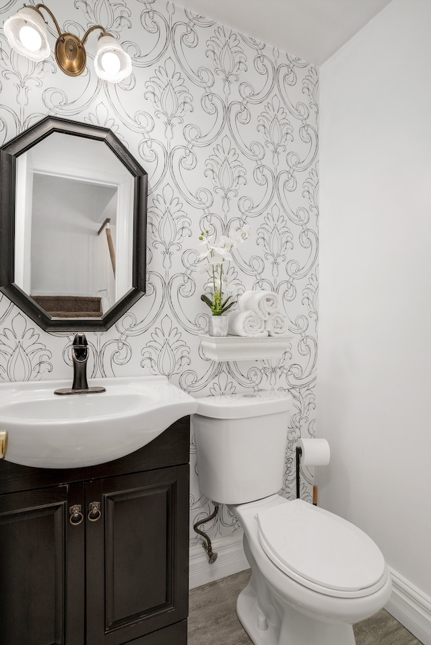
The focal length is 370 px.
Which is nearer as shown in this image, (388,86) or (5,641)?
(5,641)

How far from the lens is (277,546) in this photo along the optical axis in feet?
3.83

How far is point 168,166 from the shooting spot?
1562 millimetres

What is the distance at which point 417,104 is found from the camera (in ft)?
4.70

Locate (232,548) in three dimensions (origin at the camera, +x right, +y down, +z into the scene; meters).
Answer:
(0.08, 1.05, 1.72)

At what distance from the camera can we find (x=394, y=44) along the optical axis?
1531 mm

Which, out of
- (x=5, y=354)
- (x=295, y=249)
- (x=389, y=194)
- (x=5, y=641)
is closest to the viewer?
(x=5, y=641)

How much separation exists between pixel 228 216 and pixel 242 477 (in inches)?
44.2

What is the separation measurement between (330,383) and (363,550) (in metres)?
0.83

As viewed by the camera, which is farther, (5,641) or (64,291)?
(64,291)

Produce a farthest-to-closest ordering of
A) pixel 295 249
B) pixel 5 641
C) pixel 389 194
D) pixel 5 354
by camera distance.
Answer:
1. pixel 295 249
2. pixel 389 194
3. pixel 5 354
4. pixel 5 641

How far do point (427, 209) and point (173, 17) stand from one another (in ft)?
4.33

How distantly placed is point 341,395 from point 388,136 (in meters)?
1.17

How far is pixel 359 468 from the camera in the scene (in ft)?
5.54

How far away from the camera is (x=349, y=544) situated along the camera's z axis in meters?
1.19

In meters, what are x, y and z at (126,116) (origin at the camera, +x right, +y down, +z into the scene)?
(-0.36, -0.83, 1.48)

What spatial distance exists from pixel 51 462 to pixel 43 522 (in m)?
0.22

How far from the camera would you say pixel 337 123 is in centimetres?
183

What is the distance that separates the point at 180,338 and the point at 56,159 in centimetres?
83

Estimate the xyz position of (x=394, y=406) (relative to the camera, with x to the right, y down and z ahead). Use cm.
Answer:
(74, 34, 152)

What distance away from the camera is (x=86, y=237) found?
1.41 meters

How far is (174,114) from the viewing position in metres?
1.57

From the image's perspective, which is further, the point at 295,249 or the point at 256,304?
the point at 295,249
